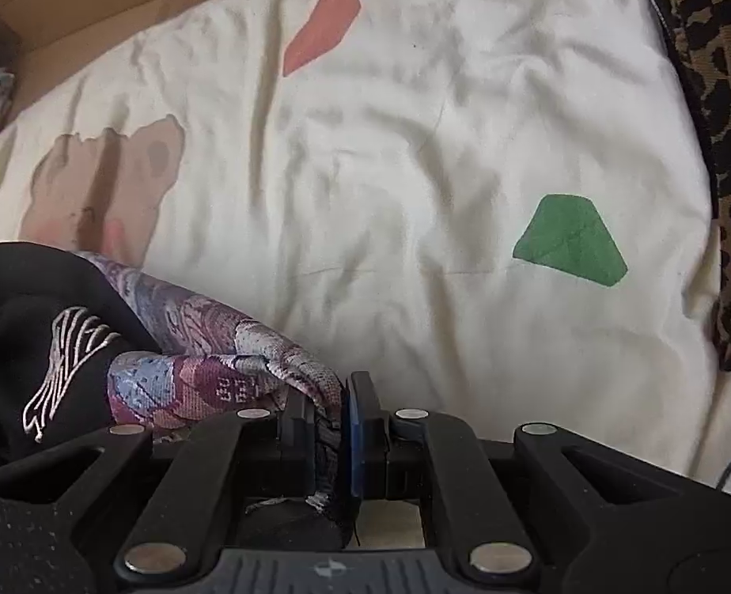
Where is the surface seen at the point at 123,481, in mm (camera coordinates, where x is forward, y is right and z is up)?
(75, -33, -26)

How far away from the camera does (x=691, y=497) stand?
66mm

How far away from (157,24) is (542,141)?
443 mm

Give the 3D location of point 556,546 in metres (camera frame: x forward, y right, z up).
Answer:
(0.072, 0.026, -0.034)

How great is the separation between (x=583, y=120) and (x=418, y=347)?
0.459 feet

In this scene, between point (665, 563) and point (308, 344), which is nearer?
point (665, 563)

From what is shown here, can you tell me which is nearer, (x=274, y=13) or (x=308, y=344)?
(x=308, y=344)

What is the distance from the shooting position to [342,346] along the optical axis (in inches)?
11.77

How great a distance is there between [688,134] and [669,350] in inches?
3.94

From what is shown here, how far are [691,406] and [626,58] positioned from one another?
0.18m

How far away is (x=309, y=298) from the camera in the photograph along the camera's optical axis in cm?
31.7

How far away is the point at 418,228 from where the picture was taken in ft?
0.98

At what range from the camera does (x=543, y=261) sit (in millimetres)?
266

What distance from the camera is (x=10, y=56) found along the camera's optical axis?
693mm

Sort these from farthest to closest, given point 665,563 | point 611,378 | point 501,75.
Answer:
point 501,75 > point 611,378 > point 665,563

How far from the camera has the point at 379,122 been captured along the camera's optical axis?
1.093 feet

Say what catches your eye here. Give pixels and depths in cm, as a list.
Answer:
- cream printed duvet [419,124]: 32.0 cm

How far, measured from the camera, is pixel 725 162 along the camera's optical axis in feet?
0.71
